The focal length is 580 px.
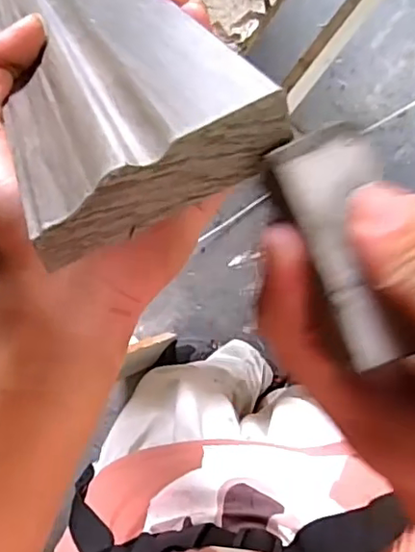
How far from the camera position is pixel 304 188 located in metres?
0.150

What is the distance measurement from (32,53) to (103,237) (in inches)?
4.40

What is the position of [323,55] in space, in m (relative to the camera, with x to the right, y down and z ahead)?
(0.162, -0.316, 0.888)

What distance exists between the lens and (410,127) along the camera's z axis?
54.45 inches

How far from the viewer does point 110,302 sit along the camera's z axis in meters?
0.206

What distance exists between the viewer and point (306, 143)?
15.2 centimetres

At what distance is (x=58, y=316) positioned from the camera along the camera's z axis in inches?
8.06

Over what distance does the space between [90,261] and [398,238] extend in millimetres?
104

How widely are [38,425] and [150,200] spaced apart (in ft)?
0.378

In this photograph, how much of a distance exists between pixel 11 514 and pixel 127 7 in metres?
0.501

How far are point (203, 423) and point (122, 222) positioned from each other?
0.474 metres

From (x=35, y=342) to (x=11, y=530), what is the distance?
9.8 cm

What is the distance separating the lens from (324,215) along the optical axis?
150 millimetres

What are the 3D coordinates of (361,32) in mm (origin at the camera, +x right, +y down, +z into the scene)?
(341, -547, 1402)

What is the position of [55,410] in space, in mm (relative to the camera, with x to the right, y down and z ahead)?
(-60, 53, 220)

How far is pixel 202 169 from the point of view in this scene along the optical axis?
15.5 centimetres

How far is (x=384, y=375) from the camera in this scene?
0.166 metres

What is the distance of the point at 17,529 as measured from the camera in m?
0.243
